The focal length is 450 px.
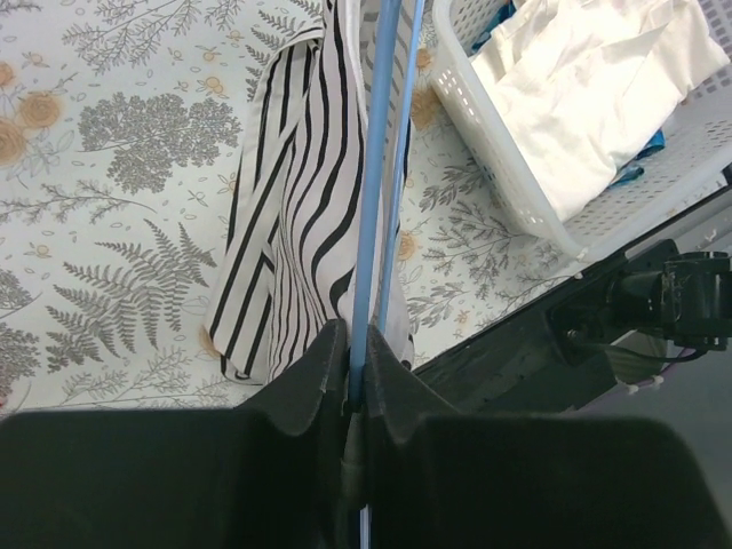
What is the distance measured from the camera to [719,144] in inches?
17.49

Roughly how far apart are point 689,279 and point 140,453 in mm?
477

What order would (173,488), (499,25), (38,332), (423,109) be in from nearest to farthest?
(173,488)
(38,332)
(499,25)
(423,109)

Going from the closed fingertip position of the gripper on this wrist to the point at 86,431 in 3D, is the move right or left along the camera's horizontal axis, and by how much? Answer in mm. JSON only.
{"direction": "left", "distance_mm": 18}

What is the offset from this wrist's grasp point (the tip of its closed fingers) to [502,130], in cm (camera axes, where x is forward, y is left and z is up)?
(21.1, -11.9, 13.7)

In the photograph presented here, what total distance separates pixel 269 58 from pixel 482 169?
9.25 inches

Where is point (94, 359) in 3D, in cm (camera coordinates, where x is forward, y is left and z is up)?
(36.7, 21.7, -6.7)

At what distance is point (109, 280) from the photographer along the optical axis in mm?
373

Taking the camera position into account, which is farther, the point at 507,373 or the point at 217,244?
the point at 507,373

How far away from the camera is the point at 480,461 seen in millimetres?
33

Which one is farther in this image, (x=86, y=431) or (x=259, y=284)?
(x=259, y=284)

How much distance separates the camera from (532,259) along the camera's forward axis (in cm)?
48.6

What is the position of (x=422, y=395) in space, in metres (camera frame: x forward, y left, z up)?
(0.086, -0.013, -0.022)

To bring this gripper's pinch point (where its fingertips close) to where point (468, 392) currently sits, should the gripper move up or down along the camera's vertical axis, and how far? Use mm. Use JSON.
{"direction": "down", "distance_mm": 99}

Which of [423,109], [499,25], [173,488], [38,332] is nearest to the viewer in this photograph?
[173,488]

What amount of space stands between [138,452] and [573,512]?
3.0cm

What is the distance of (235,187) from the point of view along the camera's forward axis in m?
0.41

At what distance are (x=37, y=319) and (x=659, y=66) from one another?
0.66 metres

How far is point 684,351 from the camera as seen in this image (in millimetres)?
518

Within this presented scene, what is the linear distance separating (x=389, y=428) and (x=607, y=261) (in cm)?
53.3

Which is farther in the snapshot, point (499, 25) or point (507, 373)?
point (507, 373)

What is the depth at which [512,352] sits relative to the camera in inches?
18.67

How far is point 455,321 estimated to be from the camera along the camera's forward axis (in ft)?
1.50

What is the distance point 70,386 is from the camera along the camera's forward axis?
1.187 ft

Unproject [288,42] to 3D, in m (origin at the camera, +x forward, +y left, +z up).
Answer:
(0.419, 0.064, 0.222)

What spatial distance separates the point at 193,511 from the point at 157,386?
39.0 cm

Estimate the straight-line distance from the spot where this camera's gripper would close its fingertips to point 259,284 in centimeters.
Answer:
27.1
